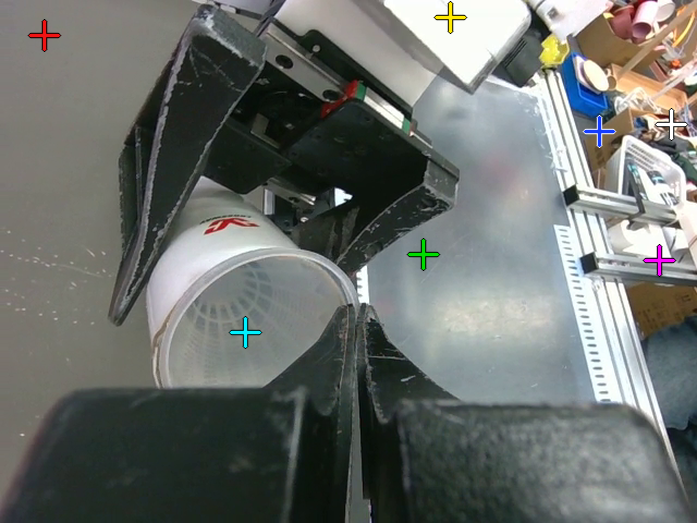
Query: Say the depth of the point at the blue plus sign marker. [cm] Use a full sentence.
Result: The point at the blue plus sign marker appears at a camera distance of 219 cm.
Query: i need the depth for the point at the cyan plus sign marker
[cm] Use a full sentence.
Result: The depth of the point at the cyan plus sign marker is 17 cm.
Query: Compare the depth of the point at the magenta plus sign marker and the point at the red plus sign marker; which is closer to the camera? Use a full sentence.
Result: Of the point at the magenta plus sign marker and the point at the red plus sign marker, the one in front from the camera's view is the point at the red plus sign marker.
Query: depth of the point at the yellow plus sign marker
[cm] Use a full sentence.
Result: The camera is separated from the point at the yellow plus sign marker by 10 cm.
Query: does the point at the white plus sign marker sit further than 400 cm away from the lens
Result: No.
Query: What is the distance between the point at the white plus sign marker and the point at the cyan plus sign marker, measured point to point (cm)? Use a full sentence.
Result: Taking depth into account, the point at the white plus sign marker and the point at the cyan plus sign marker are 269 cm apart.
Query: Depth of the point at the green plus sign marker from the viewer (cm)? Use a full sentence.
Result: Looking through the camera, the point at the green plus sign marker is about 57 cm away.
